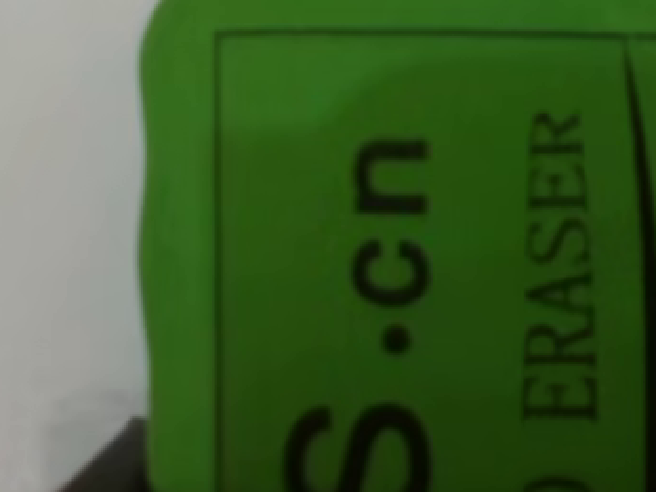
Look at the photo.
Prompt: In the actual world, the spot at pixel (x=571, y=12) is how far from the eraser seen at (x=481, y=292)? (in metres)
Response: roughly 0.022 m

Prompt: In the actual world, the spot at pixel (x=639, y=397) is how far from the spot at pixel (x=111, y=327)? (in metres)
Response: roughly 0.065 m

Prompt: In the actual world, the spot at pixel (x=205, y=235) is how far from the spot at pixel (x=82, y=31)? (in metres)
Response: roughly 0.046 m

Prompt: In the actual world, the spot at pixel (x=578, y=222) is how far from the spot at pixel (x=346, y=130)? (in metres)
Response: roughly 0.018 m

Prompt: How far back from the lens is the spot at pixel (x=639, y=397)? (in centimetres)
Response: Close to 8.7 cm.

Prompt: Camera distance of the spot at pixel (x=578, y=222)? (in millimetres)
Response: Looks like 85 mm.

